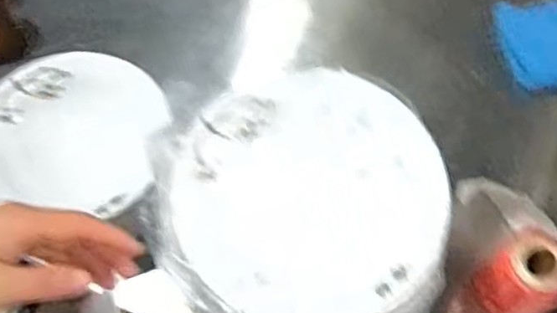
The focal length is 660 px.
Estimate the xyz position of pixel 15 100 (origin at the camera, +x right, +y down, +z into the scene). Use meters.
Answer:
(-0.261, -0.056, 0.650)

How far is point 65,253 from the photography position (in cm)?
40.2

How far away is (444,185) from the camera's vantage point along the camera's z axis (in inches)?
18.68

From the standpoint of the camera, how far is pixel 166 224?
477 mm

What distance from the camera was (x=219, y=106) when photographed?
49.8 centimetres

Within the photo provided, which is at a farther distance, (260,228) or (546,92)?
(546,92)

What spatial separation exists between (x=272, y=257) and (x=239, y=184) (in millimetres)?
60

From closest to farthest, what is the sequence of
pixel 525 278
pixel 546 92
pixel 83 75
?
pixel 525 278 < pixel 83 75 < pixel 546 92

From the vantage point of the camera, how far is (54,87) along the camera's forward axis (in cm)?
66.9

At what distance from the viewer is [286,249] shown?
0.470 meters

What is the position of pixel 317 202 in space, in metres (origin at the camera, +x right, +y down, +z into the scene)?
(0.029, 0.034, 0.487)

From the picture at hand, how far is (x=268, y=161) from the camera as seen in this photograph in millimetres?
495

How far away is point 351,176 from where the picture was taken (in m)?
0.493

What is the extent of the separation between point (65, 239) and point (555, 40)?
64.9cm

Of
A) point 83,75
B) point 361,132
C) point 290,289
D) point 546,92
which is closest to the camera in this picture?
point 290,289

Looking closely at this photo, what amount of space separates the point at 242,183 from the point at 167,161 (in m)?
0.058

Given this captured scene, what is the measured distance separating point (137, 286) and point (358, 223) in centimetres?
30.5

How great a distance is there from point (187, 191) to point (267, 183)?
0.195 ft

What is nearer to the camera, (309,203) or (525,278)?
(309,203)

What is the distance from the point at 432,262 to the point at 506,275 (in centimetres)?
17.7

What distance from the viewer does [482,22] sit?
32.75 inches

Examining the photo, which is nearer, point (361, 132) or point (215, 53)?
point (361, 132)

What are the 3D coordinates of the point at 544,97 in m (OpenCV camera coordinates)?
(0.315, -0.069, 0.803)
